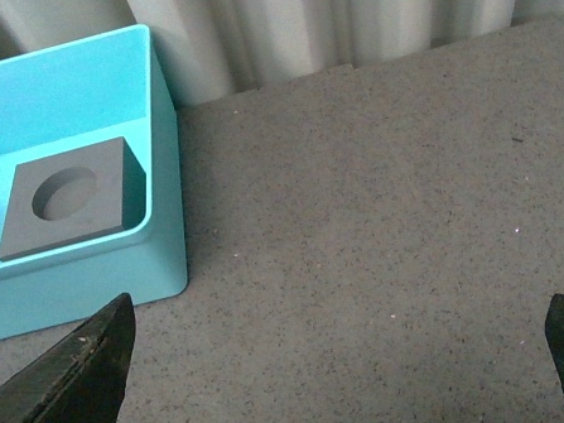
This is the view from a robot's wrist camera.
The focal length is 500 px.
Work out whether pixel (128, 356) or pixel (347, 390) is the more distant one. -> pixel (347, 390)
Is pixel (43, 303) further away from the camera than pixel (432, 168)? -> No.
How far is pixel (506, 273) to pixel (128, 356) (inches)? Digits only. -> 12.7
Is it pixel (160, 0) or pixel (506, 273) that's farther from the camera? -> pixel (160, 0)
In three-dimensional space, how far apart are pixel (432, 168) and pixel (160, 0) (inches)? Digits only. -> 11.0
